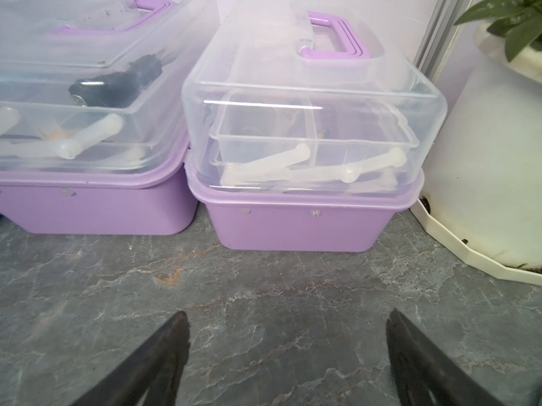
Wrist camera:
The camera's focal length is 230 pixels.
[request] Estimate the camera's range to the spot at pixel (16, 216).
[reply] The camera is 0.189 m from the spot at pixel (16, 216).
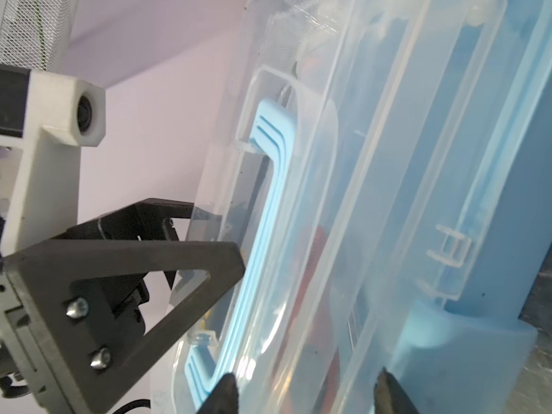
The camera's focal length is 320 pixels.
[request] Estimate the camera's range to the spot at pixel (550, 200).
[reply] The camera is 0.121 m from the spot at pixel (550, 200).
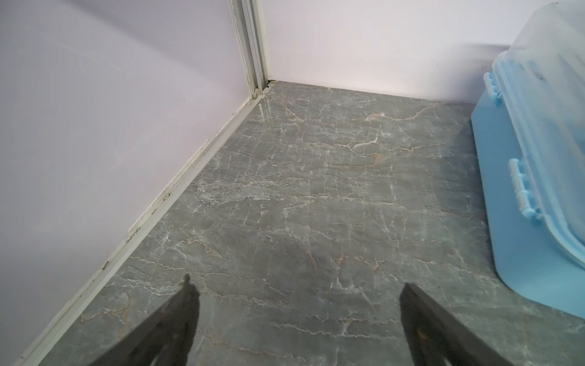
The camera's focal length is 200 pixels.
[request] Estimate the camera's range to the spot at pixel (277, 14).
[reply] The camera is 0.373 m from the spot at pixel (277, 14).
